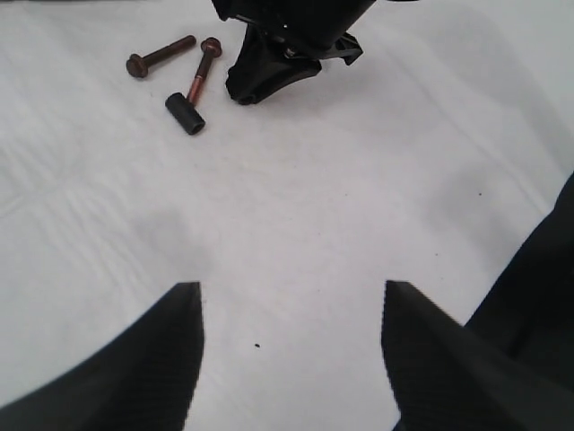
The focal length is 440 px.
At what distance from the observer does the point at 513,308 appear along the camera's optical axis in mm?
430

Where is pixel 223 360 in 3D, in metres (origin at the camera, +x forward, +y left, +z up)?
(0.322, 0.046, -0.119)

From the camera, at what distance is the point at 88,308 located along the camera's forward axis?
12.02 inches

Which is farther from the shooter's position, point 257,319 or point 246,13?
point 257,319

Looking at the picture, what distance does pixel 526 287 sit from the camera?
1.463ft

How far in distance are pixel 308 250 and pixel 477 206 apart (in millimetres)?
206

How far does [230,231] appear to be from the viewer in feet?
1.192

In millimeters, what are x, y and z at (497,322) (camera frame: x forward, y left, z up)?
(417, -196, -118)

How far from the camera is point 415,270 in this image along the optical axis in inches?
16.22

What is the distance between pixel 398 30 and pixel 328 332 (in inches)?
14.63

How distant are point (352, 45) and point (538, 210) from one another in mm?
304

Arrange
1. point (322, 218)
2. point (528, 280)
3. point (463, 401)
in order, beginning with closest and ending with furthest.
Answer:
point (463, 401) < point (322, 218) < point (528, 280)

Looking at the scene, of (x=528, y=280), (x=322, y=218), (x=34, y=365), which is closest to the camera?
(x=34, y=365)

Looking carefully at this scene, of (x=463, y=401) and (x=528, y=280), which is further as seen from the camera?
(x=528, y=280)

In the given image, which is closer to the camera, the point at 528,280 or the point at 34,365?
the point at 34,365

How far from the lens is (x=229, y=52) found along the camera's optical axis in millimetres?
434

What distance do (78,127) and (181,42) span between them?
4.82 inches

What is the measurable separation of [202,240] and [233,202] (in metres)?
0.043

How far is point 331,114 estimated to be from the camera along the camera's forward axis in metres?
0.450

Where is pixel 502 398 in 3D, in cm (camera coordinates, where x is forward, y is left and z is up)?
(6.6, -3.2, -3.0)

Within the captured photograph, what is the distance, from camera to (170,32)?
0.417m

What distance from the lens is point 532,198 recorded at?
50.3 cm

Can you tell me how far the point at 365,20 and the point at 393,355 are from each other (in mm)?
492
